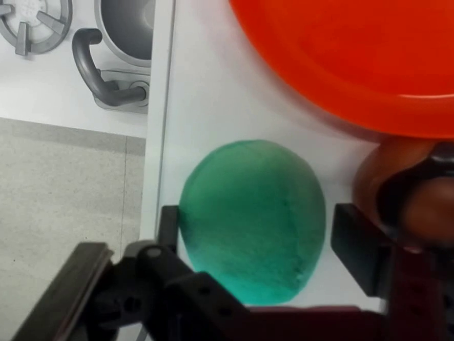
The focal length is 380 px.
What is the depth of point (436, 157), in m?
0.146
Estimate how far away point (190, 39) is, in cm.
18.3
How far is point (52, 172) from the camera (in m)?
1.143
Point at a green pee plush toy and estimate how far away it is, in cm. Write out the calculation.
Position in the image: (252, 200)
Opposite edges: (192, 172), (316, 262)
Size in pixels = √((316 - 192)² + (262 - 172)²) = 153 px
Physical size ≈ 6.0 cm
Distance from the camera = focal length × physical size / size in pixels = 380 × 6.0 / 153 = 14.9 cm
